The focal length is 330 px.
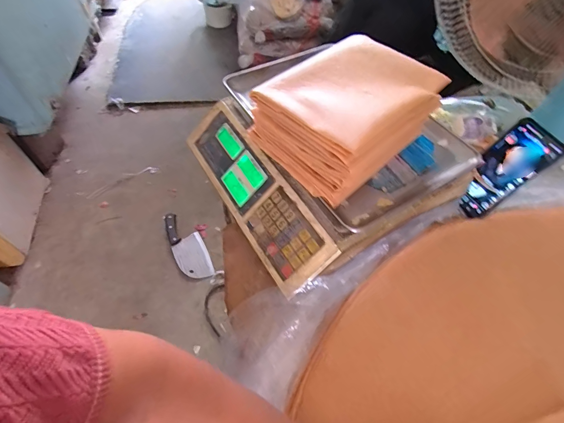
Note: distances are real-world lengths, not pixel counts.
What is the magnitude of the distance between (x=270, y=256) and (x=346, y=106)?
21.2 cm

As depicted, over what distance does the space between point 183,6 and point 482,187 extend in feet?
5.81

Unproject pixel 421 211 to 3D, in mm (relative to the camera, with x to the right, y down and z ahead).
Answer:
(195, 0, 456)

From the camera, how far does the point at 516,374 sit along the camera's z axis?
40.5 centimetres

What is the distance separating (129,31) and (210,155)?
144.3 cm

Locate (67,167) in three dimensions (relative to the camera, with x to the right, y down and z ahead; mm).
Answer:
(-758, -154, 1155)

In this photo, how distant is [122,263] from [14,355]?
2.784 feet

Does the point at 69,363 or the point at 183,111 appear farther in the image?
the point at 183,111

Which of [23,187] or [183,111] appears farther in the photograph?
[183,111]

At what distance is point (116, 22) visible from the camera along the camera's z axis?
1.68 m

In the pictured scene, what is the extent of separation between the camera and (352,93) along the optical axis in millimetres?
387

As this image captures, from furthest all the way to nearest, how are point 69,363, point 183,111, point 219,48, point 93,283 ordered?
point 219,48
point 183,111
point 93,283
point 69,363

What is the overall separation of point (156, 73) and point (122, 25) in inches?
24.01

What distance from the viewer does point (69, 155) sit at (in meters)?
1.18

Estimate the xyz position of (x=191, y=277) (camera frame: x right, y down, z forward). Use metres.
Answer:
(-0.261, 0.190, 0.945)

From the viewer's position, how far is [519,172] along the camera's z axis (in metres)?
0.48

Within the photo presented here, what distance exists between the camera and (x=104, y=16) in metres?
1.69

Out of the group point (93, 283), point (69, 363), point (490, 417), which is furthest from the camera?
point (93, 283)

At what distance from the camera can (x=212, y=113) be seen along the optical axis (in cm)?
54.5

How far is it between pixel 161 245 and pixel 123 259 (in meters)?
0.12

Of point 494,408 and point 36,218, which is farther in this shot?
point 36,218

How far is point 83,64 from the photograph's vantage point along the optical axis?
1410 millimetres

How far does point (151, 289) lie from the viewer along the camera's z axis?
0.91 metres
